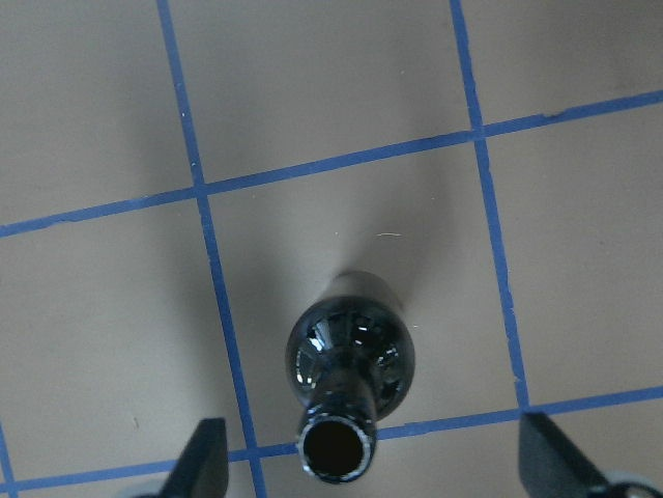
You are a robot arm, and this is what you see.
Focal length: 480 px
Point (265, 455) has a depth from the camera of 430 millimeters.
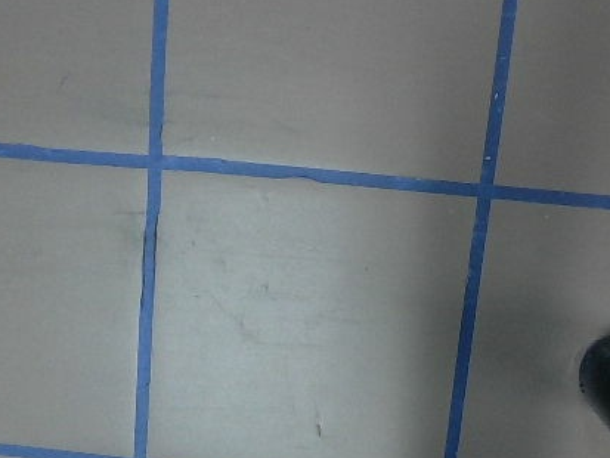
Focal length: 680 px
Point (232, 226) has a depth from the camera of 507 millimeters.
